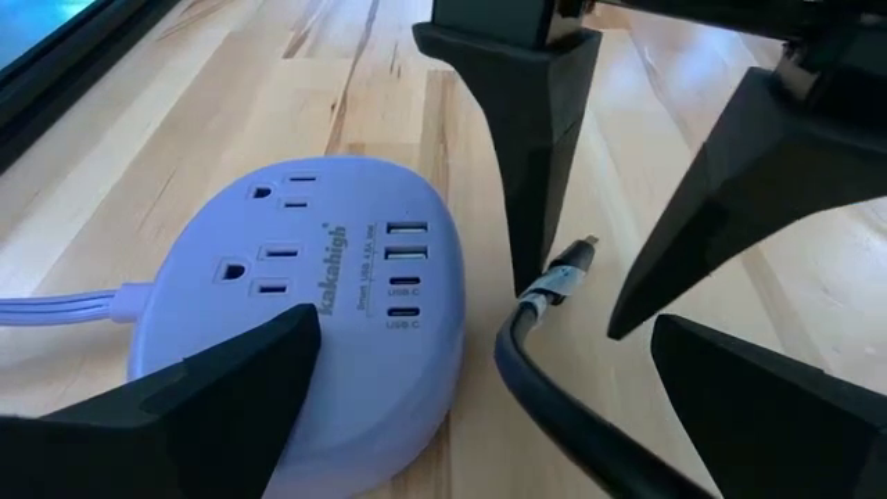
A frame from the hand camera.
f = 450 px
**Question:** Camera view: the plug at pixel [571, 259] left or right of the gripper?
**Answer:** right

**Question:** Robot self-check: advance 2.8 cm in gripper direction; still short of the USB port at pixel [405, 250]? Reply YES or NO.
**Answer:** YES

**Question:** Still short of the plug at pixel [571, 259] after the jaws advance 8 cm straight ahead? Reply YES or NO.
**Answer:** NO

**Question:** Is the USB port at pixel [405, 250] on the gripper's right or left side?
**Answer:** left

